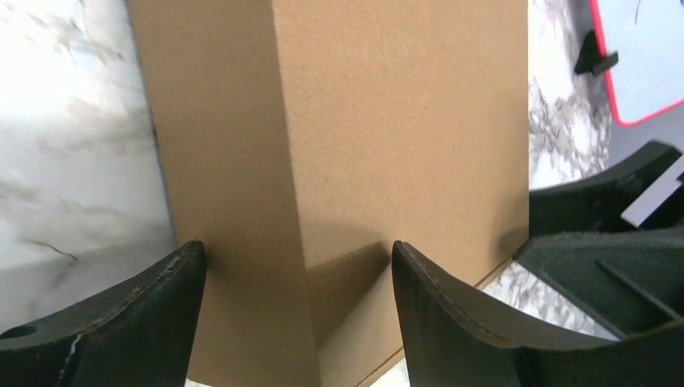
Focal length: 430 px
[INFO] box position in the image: x=342, y=101
